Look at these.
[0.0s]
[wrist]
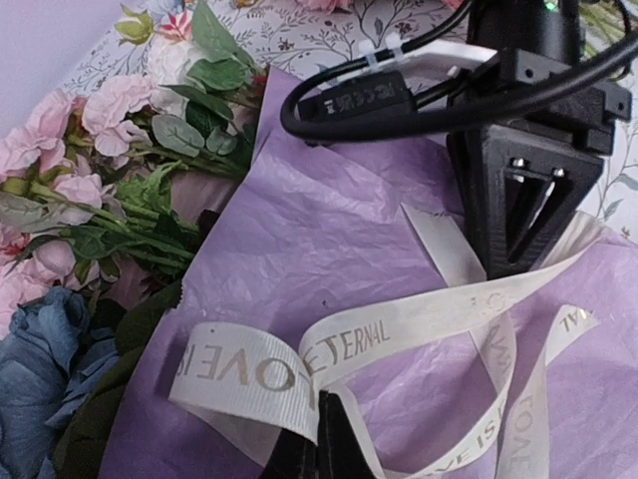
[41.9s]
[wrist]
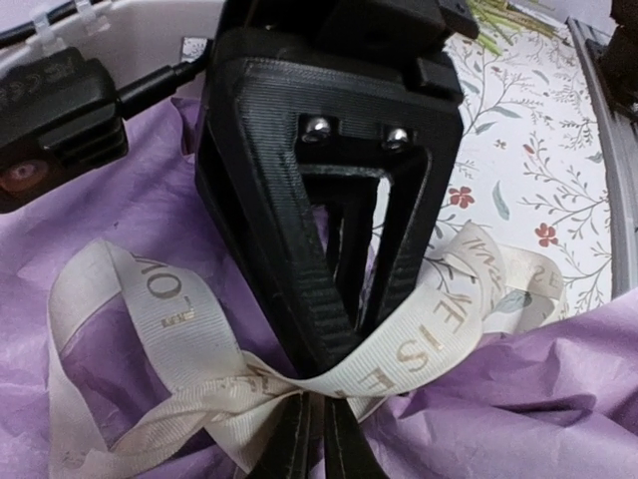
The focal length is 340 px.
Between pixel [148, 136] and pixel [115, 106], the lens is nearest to pixel [115, 106].
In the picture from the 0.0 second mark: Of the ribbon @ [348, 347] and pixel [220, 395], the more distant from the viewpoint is the ribbon @ [348, 347].
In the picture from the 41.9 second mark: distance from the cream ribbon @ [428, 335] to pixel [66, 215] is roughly 6.2 inches
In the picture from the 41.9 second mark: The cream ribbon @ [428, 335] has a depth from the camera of 3.2 inches.
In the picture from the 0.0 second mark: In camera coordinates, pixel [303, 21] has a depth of 10.9 inches.
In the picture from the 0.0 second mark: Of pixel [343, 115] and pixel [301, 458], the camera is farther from pixel [343, 115].
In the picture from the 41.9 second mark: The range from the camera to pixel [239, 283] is 5.2 inches.
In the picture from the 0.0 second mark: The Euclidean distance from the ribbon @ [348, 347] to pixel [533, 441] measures 3.9 inches.
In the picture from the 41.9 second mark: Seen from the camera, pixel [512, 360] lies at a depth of 3.2 inches.
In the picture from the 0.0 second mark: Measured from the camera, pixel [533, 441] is 4.3 inches away.
